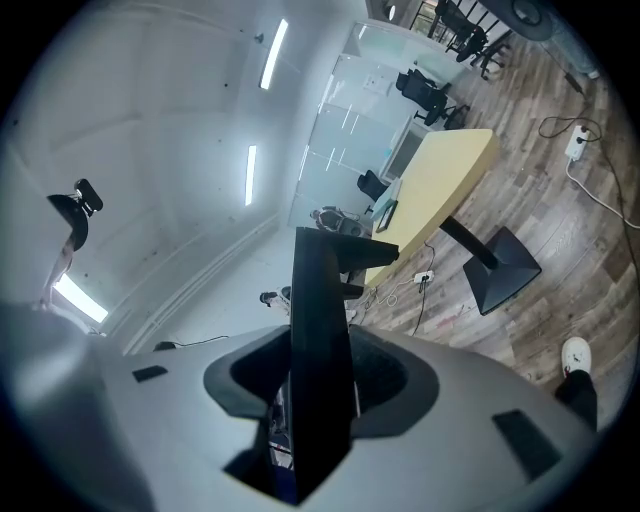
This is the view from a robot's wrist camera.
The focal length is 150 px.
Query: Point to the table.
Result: (441, 181)
